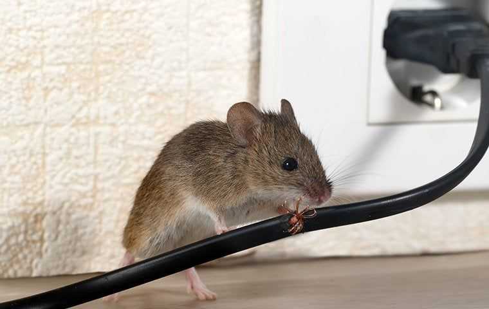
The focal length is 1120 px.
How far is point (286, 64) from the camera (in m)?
0.324
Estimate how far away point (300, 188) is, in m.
0.293
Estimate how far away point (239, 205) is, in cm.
29.7
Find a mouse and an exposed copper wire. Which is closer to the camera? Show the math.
Mouse: pixel (222, 182), depth ≈ 29.2 cm
Exposed copper wire: pixel (298, 216), depth ≈ 26.1 cm
Compare the depths: 26.1 < 29.2
Closer: exposed copper wire
